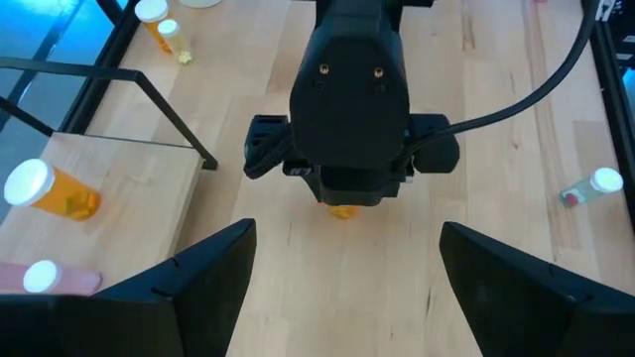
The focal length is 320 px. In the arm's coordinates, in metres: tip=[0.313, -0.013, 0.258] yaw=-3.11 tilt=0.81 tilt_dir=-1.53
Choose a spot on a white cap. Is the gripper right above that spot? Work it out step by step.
White cap: pixel (32, 177)
Going straight down, the gripper lands at: (335, 309)
Offset right in the picture ≈ -0.281 m
Offset up in the picture ≈ 0.105 m
Picture right, in the arm's axes = (cos(yaw), sin(yaw)) = (cos(-3.11), sin(-3.11)) = (-1.000, -0.032)
Picture up, in the arm's axes = (-sin(yaw), cos(yaw)) = (0.032, -1.000)
Move = offset right × picture right + offset up × picture up = -0.281 × (-1.000, -0.032) + 0.105 × (0.032, -1.000) = (0.284, -0.096) m
Target = tip + move = (0.313, -0.013) + (0.284, -0.096) = (0.597, -0.109) m
Distance to move = √(0.284² + (-0.096)²) = 0.300 m
Lined up (within 0.02 m)? 0.300 ≥ 0.02, so no
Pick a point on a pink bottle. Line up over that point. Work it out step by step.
Pink bottle: pixel (52, 278)
Going straight down, the gripper lands at: (335, 309)
Offset right in the picture ≈ -0.241 m
Offset up in the picture ≈ 0.016 m
Picture right, in the arm's axes = (cos(yaw), sin(yaw)) = (cos(-3.11), sin(-3.11)) = (-1.000, -0.032)
Picture up, in the arm's axes = (-sin(yaw), cos(yaw)) = (0.032, -1.000)
Move = offset right × picture right + offset up × picture up = -0.241 × (-1.000, -0.032) + 0.016 × (0.032, -1.000) = (0.242, -0.008) m
Target = tip + move = (0.313, -0.013) + (0.242, -0.008) = (0.555, -0.021) m
Distance to move = √(0.242² + (-0.008)²) = 0.242 m
Lined up before the move (within 0.02 m)? 0.242 ≥ 0.02, so no
